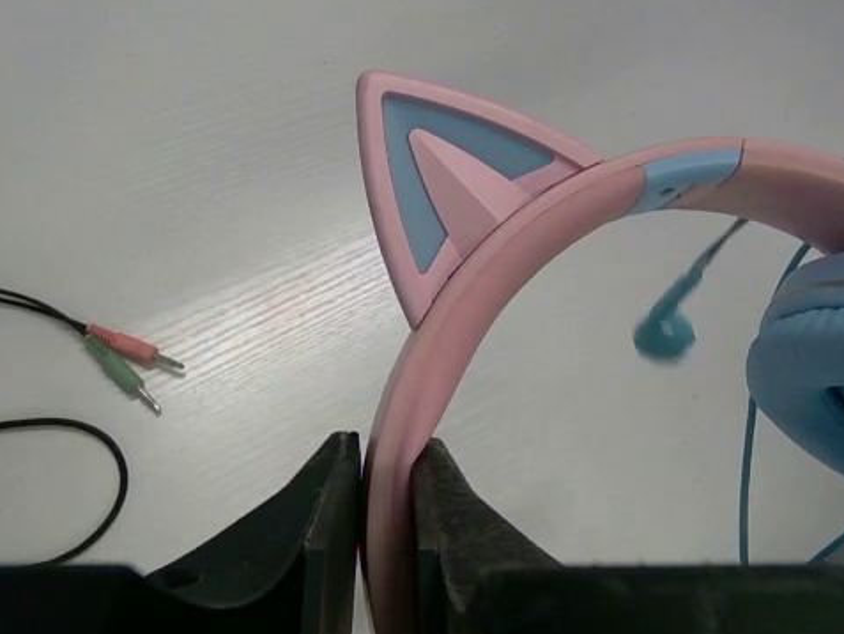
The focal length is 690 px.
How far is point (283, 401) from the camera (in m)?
0.33
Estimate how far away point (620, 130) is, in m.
0.44
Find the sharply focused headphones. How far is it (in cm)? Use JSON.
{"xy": [482, 193], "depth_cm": 13.7}
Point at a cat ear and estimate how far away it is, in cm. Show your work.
Position in the image: (453, 160)
Endpoints: (361, 79), (493, 227)
Size in pixels = √((493 - 361)² + (227 - 79)²) = 198 px
Real size ≈ 3.9 cm
Depth = focal length × real size / size in pixels = 690 × 3.9 / 198 = 13.6 cm
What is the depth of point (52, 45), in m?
0.35
